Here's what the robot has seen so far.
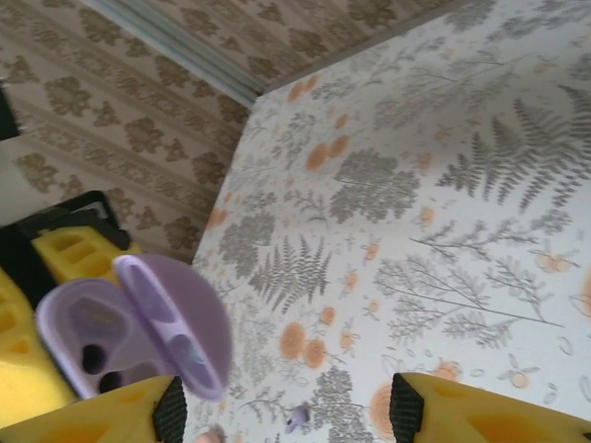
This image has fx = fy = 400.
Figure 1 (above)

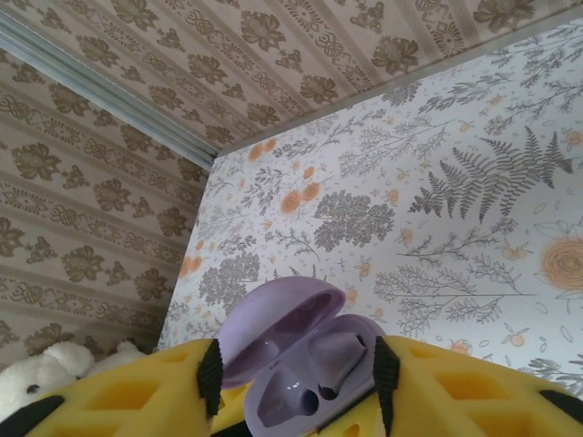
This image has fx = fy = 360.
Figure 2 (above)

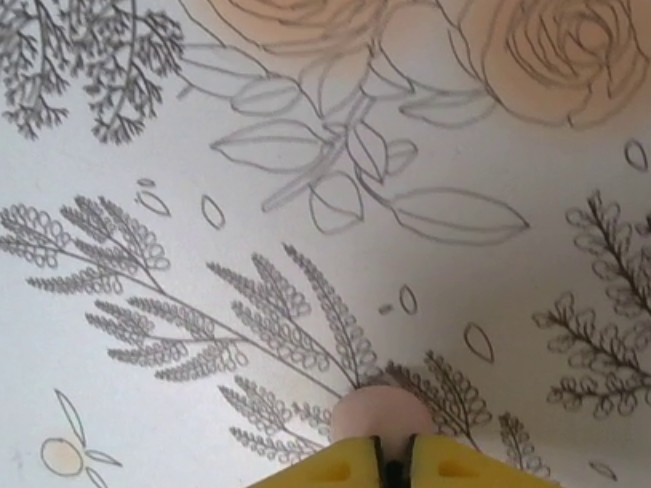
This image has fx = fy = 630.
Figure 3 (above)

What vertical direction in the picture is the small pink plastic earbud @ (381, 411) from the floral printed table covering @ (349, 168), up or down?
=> down
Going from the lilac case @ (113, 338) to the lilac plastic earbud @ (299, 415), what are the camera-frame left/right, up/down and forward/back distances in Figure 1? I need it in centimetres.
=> right by 6.3 cm, down by 13.7 cm, forward by 26.2 cm
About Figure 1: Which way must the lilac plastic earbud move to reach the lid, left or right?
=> left
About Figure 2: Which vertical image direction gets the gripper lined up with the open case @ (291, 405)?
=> down
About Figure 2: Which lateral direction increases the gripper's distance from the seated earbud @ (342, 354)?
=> left
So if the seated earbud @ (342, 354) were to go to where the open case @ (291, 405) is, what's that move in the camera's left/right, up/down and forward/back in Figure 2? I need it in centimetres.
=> left by 1.4 cm, down by 1.6 cm, forward by 0.2 cm
